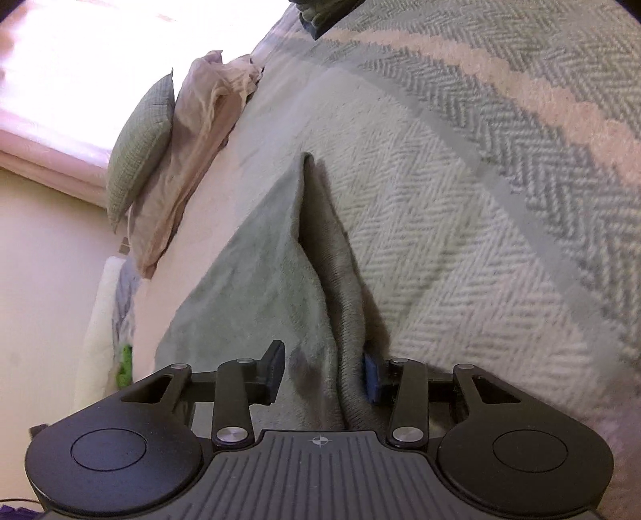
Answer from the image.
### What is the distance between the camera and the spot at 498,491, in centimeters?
3.5 cm

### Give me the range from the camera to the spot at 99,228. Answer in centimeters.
176.4 cm

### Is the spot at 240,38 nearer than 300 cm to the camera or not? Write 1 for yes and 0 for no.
1

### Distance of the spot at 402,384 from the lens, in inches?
3.1 in

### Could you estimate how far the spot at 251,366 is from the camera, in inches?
3.9 in

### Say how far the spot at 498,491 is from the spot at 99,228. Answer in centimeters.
243.3 cm

